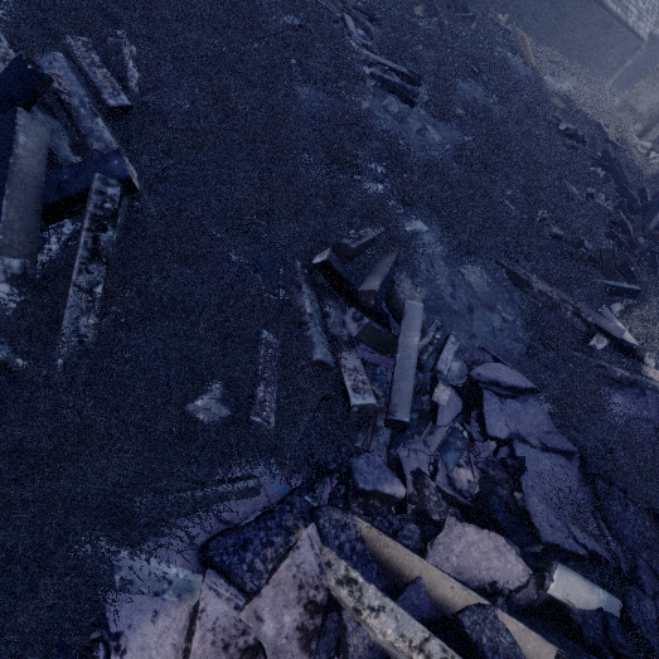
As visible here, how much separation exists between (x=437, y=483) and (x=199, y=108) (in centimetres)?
438

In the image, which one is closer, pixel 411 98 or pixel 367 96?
pixel 367 96

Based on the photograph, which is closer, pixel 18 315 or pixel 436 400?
pixel 18 315

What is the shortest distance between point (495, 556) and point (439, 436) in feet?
3.51

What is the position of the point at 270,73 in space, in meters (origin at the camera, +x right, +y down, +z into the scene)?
(-0.76, -3.32, 5.49)

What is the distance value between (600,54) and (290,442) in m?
31.1

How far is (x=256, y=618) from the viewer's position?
2.07 metres

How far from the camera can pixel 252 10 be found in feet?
20.1

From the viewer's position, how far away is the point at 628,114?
769 inches

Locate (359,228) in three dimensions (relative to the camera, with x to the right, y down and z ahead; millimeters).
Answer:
(341, -1088, 4462)

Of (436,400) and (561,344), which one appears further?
(561,344)

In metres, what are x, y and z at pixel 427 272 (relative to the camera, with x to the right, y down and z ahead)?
(1.24, -0.69, 5.04)

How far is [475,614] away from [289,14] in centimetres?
909

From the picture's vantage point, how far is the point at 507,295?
5606 millimetres

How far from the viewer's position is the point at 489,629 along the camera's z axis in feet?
7.64

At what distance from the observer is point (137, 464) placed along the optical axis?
7.26 feet

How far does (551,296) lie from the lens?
548 cm

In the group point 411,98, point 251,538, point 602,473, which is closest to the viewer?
point 251,538

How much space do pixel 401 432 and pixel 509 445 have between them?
3.83 feet

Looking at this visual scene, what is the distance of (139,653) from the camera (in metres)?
1.89

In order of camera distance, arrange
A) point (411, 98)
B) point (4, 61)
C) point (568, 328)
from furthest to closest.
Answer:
point (411, 98) → point (568, 328) → point (4, 61)

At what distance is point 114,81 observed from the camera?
12.6ft

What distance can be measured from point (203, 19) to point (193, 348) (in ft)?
16.5
